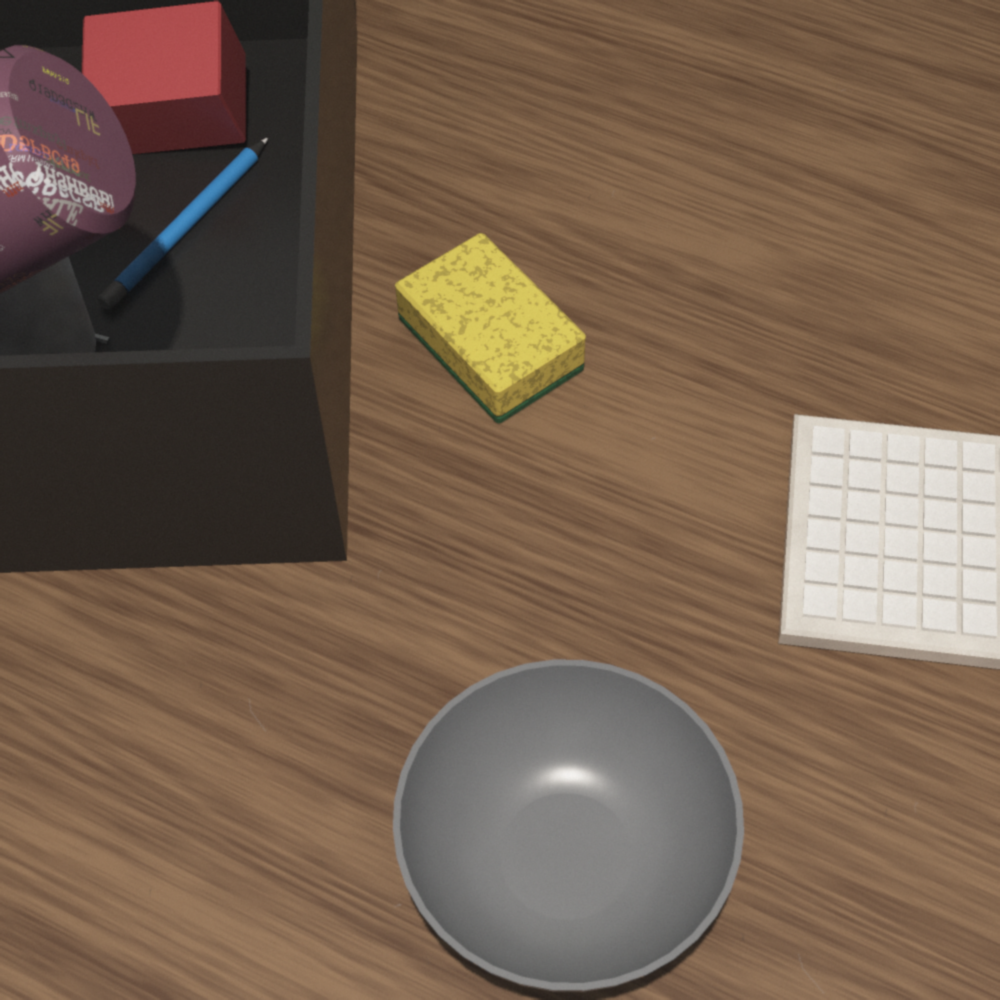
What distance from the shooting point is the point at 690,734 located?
0.78 m

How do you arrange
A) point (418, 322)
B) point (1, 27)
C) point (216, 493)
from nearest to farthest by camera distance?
point (216, 493), point (418, 322), point (1, 27)

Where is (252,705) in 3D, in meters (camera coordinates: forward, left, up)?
(0.834, 0.119, -0.099)

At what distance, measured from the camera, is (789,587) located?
2.781ft

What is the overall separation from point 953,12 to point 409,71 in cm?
34.0

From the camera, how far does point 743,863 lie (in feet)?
2.58

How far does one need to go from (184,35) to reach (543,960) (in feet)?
1.80

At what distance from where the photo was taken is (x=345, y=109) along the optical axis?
3.168 ft

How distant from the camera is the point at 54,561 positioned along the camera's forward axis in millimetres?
868

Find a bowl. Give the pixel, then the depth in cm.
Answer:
[568,825], 79.4 cm

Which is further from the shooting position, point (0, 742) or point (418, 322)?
point (418, 322)

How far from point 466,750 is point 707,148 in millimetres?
418

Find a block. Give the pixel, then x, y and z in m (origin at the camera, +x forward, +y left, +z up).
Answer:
(169,75), at (0.970, 0.185, 0.237)

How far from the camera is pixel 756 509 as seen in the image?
2.914ft

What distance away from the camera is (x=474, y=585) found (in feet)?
2.85

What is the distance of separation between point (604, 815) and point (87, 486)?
0.28 metres

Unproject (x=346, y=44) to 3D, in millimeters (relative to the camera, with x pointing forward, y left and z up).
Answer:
(989, 87, 259)

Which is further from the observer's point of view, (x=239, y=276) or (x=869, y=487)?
(x=239, y=276)

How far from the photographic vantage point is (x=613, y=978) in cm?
70.9
